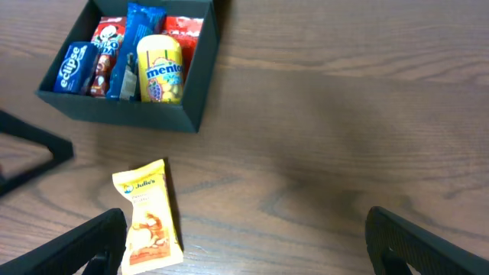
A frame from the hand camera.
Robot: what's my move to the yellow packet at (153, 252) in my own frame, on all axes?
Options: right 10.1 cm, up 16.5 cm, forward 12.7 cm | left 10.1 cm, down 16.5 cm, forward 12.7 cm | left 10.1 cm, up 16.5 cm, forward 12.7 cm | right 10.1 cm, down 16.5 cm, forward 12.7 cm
left 10.1 cm, down 16.5 cm, forward 12.7 cm
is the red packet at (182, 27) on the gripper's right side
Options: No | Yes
No
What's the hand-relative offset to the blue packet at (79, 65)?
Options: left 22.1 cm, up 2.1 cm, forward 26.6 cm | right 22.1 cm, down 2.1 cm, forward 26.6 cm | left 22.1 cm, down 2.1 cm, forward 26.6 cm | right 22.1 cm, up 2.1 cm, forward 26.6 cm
left 22.1 cm, up 2.1 cm, forward 26.6 cm
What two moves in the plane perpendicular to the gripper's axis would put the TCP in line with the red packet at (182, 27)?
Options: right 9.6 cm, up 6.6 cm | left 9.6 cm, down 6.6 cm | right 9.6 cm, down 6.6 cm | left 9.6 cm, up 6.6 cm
left 9.6 cm, up 6.6 cm
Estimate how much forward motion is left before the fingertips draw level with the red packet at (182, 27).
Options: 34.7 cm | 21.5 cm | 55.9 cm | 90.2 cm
34.7 cm
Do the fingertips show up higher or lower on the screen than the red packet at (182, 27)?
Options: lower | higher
lower
